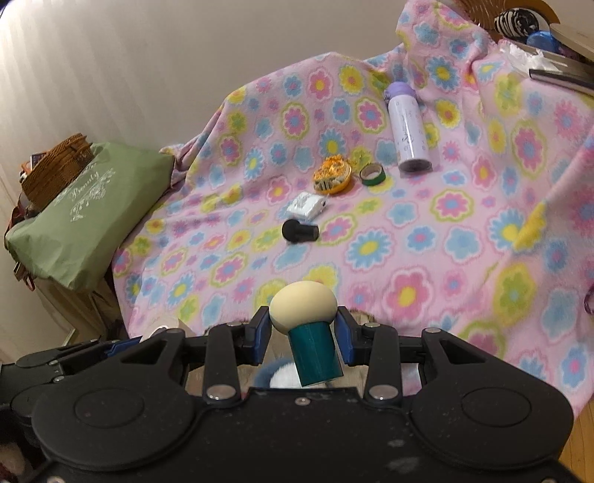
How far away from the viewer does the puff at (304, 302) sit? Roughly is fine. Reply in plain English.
125 millimeters or so.

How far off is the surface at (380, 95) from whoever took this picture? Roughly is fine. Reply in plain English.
499 millimeters, roughly.

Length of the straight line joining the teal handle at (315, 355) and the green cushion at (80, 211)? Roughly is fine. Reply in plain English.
663 millimeters

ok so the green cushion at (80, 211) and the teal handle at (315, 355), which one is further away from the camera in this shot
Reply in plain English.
The green cushion is more distant.

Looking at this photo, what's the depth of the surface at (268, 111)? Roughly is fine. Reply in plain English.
Looks like 564 millimeters.

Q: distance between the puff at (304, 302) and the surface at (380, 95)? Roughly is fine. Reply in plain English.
528 millimeters

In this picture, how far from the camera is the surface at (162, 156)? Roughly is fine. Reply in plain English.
I'd estimate 689 millimeters.

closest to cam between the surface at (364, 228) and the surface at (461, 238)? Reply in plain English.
The surface at (461, 238), by the look of it.

